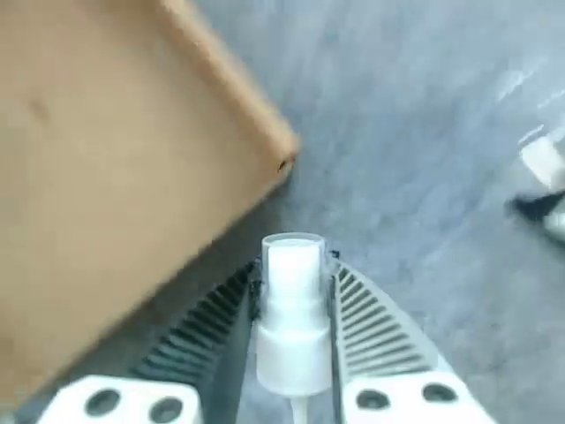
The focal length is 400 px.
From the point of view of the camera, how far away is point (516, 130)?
0.590 ft

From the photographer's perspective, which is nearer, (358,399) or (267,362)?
(358,399)

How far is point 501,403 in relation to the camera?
0.180 m

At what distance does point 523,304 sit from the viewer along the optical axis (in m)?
0.181

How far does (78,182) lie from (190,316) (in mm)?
110

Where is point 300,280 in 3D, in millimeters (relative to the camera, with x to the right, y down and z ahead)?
(6, 21, 119)

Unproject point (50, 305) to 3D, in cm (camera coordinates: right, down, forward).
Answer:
(-10.5, 4.3, 18.1)

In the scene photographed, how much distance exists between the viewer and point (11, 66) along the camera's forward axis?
181 mm

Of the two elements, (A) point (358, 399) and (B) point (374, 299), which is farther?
(B) point (374, 299)

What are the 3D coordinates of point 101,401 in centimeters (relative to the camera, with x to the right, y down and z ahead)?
(-3.5, 3.7, 7.7)

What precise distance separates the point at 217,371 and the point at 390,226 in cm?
11.5

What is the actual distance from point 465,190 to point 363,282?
9.1 cm

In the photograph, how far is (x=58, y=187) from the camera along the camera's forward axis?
0.596 feet

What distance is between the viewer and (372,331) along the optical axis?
0.097 metres

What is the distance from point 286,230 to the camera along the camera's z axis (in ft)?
0.594

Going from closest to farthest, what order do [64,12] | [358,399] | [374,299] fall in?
[358,399]
[374,299]
[64,12]

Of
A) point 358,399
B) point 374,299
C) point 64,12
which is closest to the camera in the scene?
point 358,399

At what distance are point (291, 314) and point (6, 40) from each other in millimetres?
179

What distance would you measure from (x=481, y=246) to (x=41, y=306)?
201 millimetres

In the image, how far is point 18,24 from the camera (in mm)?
180

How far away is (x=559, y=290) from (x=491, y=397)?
5.7cm

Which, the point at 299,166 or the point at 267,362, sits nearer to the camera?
the point at 267,362

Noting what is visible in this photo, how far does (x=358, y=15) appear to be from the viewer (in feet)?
0.588
